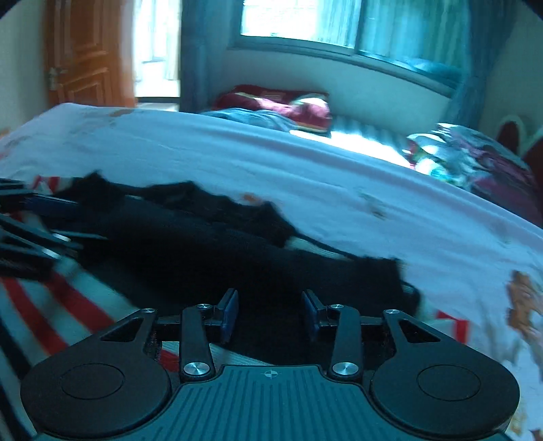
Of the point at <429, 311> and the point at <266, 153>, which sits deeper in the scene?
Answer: The point at <266, 153>
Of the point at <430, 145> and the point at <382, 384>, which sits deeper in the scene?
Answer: The point at <430, 145>
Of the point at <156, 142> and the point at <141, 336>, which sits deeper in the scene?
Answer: The point at <156, 142>
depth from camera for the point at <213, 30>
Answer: Approx. 132.5 cm
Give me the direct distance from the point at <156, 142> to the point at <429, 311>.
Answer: Approx. 39.5 cm
